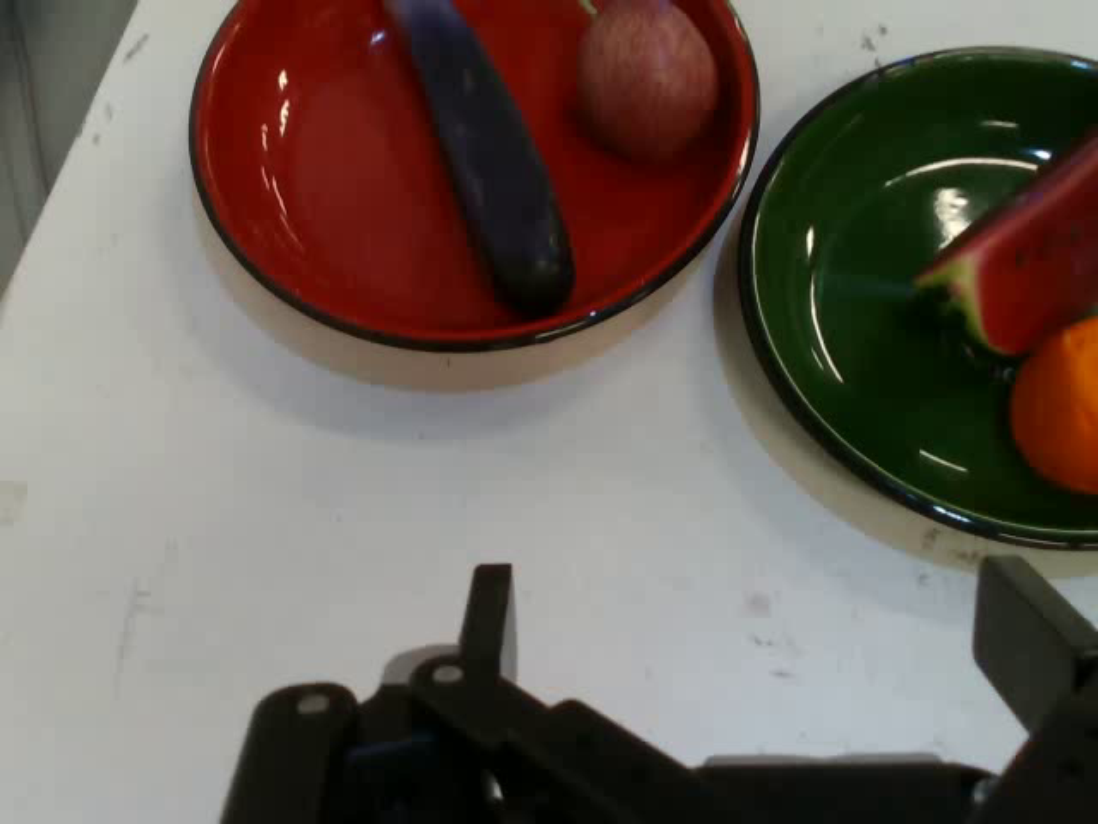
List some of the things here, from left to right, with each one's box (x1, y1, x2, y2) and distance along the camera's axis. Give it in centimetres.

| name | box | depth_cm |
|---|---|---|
| red bowl | [190, 0, 758, 350] | 48.0 |
| dark purple eggplant | [386, 0, 575, 318] | 42.3 |
| reddish purple round fruit | [578, 0, 719, 161] | 42.4 |
| green bowl | [739, 48, 1098, 548] | 45.3 |
| watermelon slice | [916, 132, 1098, 357] | 37.2 |
| orange fruit | [1011, 318, 1098, 494] | 38.2 |

